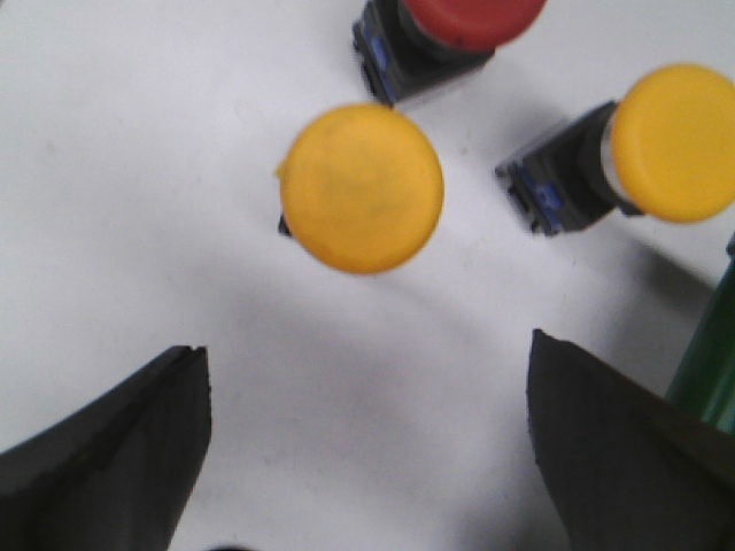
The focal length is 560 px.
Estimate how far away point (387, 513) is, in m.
0.209
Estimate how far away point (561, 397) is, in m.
0.103
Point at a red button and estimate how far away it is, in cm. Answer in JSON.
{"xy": [476, 25], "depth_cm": 13.3}
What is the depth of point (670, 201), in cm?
14.3
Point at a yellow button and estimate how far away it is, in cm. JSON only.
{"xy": [361, 172], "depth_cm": 12.8}
